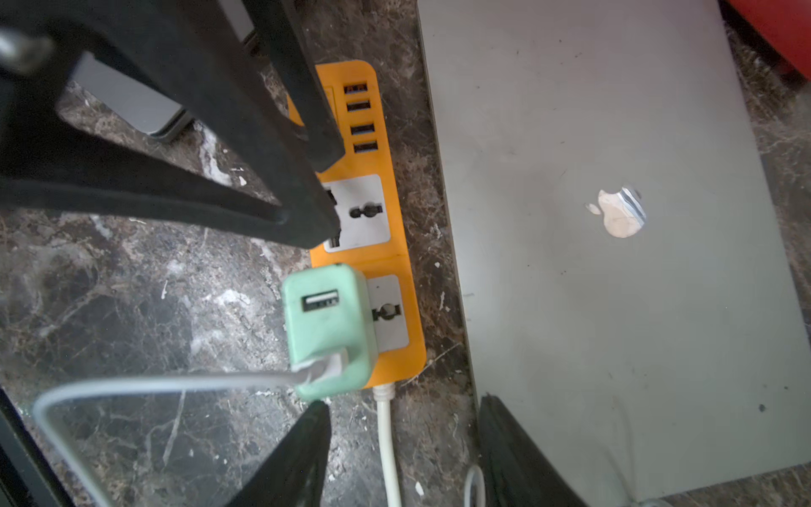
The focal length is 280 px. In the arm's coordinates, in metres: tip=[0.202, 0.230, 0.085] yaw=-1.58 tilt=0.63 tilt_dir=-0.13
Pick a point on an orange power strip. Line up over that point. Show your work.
Orange power strip: pixel (395, 364)
Spot straight below the gripper: (397, 378)
Gap right in the picture ~ -0.001 m
Gap up in the picture ~ 0.006 m
Picture right, in the arm's axes = (cos(yaw), sin(yaw)) = (cos(-1.58), sin(-1.58)) = (-0.009, -1.000)
Picture up, in the arm's axes = (-sin(yaw), cos(yaw)) = (1.000, -0.009)
Move = gap right * picture right + gap up * picture up = -0.001 * (-0.009, -1.000) + 0.006 * (1.000, -0.009) = (0.006, 0.001) m
Goal = tip + move = (0.202, 0.230) + (0.006, 0.001) = (0.208, 0.231) m
Length of the move = sqrt(0.006**2 + 0.001**2) = 0.006 m
Lined up already (within 0.02 m)? 0.006 < 0.02, so yes
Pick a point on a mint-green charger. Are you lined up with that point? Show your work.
Mint-green charger: pixel (328, 324)
Spot straight below the gripper: (397, 378)
Gap right in the picture ~ -0.027 m
Gap up in the picture ~ 0.028 m
Picture right, in the arm's axes = (cos(yaw), sin(yaw)) = (cos(-1.58), sin(-1.58)) = (-0.009, -1.000)
Picture up, in the arm's axes = (-sin(yaw), cos(yaw)) = (1.000, -0.009)
Move = gap right * picture right + gap up * picture up = -0.027 * (-0.009, -1.000) + 0.028 * (1.000, -0.009) = (0.028, 0.027) m
Goal = tip + move = (0.202, 0.230) + (0.028, 0.027) = (0.230, 0.257) m
Length of the move = sqrt(0.028**2 + 0.027**2) = 0.039 m
Lined up (within 0.02 m)? 0.039 >= 0.02, so no
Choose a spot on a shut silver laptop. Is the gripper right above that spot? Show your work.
Shut silver laptop: pixel (615, 307)
Spot straight below the gripper: (397, 378)
Gap right in the picture ~ 0.129 m
Gap up in the picture ~ 0.033 m
Picture right, in the arm's axes = (cos(yaw), sin(yaw)) = (cos(-1.58), sin(-1.58)) = (-0.009, -1.000)
Picture up, in the arm's axes = (-sin(yaw), cos(yaw)) = (1.000, -0.009)
Move = gap right * picture right + gap up * picture up = 0.129 * (-0.009, -1.000) + 0.033 * (1.000, -0.009) = (0.032, -0.129) m
Goal = tip + move = (0.202, 0.230) + (0.032, -0.129) = (0.234, 0.101) m
Length of the move = sqrt(0.032**2 + (-0.129)**2) = 0.133 m
Lined up (within 0.02 m)? 0.133 >= 0.02, so no
